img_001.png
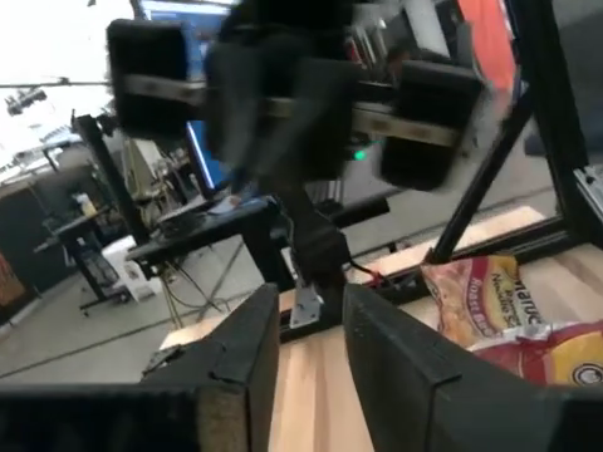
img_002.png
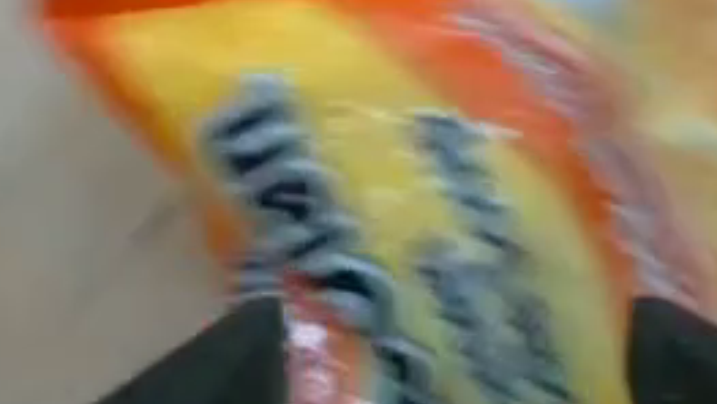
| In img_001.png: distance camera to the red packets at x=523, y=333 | 306 millimetres |
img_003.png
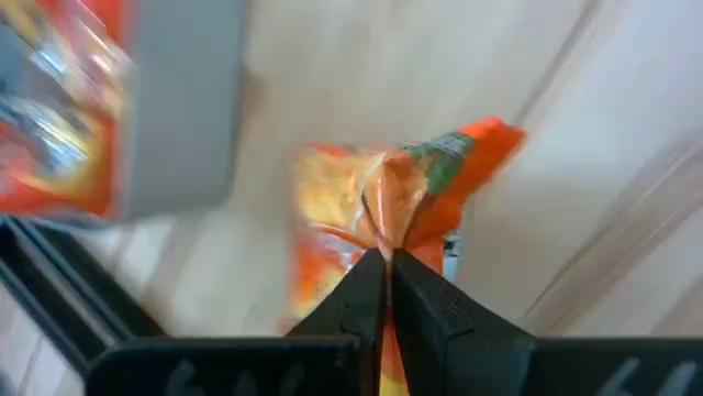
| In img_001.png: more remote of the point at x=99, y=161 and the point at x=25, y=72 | The point at x=25, y=72 |
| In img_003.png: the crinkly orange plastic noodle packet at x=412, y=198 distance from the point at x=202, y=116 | 155 millimetres |
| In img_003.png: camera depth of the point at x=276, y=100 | 221 millimetres |
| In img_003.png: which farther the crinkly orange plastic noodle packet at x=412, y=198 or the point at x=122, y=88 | The point at x=122, y=88 |
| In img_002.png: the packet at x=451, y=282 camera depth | 116 millimetres |
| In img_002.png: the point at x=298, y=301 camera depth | 116 millimetres |
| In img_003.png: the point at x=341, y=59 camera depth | 204 millimetres |
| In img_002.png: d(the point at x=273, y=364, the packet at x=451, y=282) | 29 millimetres |
